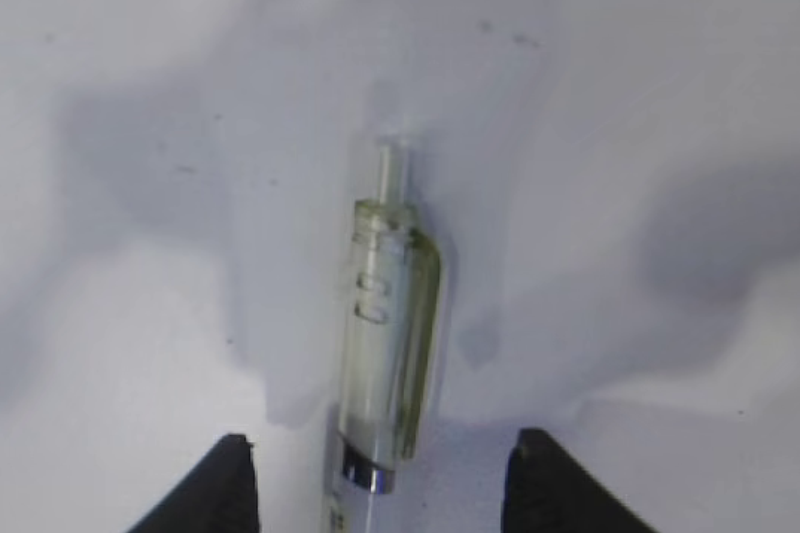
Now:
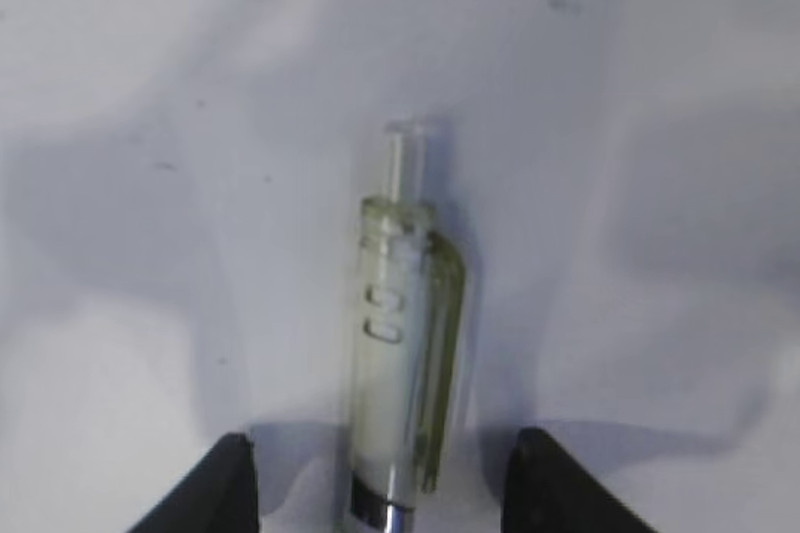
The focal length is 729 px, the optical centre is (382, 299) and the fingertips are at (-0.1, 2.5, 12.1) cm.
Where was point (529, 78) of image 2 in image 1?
[497, 101]
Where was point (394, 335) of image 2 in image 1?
[380, 317]
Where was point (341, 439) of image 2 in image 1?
[332, 407]
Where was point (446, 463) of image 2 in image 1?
[422, 433]
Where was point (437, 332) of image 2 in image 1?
[416, 318]
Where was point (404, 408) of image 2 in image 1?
[388, 382]
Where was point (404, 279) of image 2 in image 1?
[389, 269]
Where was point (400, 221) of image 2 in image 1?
[386, 219]
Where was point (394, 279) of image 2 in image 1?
[381, 269]
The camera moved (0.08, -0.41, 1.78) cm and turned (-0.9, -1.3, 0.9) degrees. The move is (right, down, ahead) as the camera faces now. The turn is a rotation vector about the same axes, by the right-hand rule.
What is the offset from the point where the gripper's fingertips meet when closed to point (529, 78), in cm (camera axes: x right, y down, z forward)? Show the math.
Same point in image 1: (497, 101)
Lens distortion: small
Corrected for the turn = (497, 101) rotated by (0.9, 1.3, -0.9) degrees = (511, 86)
Shift in x = 511 - 529 = -18 px
Pixels from centre = 511 - 382 = 129 px
Depth = (focal length · move right - pixels from centre · move ahead) / shift = (729 · 0.08 - 129 · 1.78) / (-18) = (58.32 - 229.62) / (-18) = -171.3 / (-18) = 9.5 cm
Right of the camera = (x - centre x) · depth / focal length = (529 - 382) · 9.5 / 729 = 1.9 cm
Down from the camera = (y - centre y) · depth / focal length = (78 - 299) · 9.5 / 729 = -2.9 cm
From the fingertips = (right, down, depth) - fingertips = (1.9, -2.9, 9.5) - (-0.1, 2.5, 12.1) = (2.0, -5.4, -2.6) cm
Between the fingers? no
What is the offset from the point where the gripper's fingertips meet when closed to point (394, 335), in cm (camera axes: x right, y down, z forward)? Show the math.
Same point in image 1: (380, 317)
Lens distortion: small
Corrected for the turn = (380, 317) rotated by (0.9, 1.3, -0.9) degrees = (397, 305)
Shift in y = 305 - 335 = -30 px
Pixels from centre = 305 - 299 = 6 px
Depth = (focal length · move down - pixels from centre · move ahead) / shift = (729 · (-0.41) - 6 · 1.78) / (-30) = (-298.89 - 10.68) / (-30) = -309.57 / (-30) = 10.3 cm
Right of the camera = (x - centre x) · depth / focal length = (394 - 382) · 10.3 / 729 = 0.2 cm
Down from the camera = (y - centre y) · depth / focal length = (335 - 299) · 10.3 / 729 = 0.5 cm
From the fingertips = (right, down, depth) - fingertips = (0.2, 0.5, 10.3) - (-0.1, 2.5, 12.1) = (0.3, -2.0, -1.8) cm
Between the fingers? no
